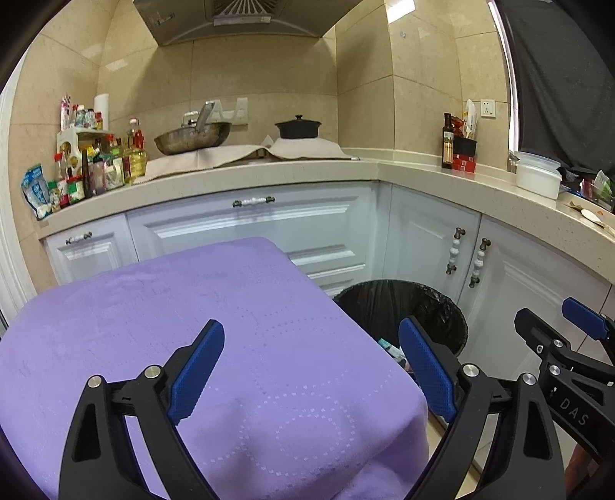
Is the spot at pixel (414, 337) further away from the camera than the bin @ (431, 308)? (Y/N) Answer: N
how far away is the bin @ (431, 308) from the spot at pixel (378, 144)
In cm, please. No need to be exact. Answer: 71 centimeters
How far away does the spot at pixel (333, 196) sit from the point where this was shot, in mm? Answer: 712 millimeters
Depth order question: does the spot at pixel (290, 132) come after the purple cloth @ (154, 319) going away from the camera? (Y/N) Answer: Y
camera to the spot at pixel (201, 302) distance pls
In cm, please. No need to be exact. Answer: 33 centimeters
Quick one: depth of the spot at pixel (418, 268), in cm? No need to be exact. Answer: 64 centimeters
